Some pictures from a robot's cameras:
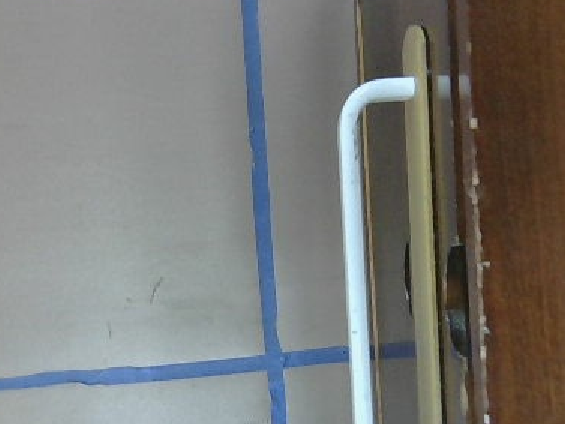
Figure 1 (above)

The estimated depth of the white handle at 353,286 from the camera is 12 in.
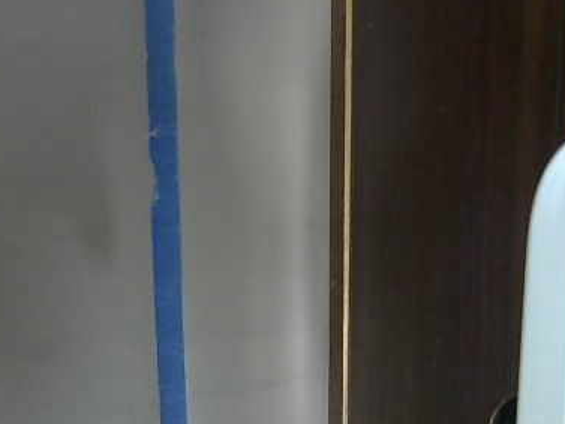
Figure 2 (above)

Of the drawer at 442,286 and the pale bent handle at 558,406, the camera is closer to the pale bent handle.
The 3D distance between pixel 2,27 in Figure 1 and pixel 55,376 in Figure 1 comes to 8 in.
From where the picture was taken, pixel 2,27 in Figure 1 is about 17 in away.
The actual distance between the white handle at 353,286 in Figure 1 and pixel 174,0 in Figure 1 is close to 9 in.
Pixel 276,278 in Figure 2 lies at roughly 10 in from the camera.
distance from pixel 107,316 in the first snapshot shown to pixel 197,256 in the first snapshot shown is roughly 3 in
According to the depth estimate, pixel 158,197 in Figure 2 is 10 in from the camera.
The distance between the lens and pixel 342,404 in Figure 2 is 11 in.
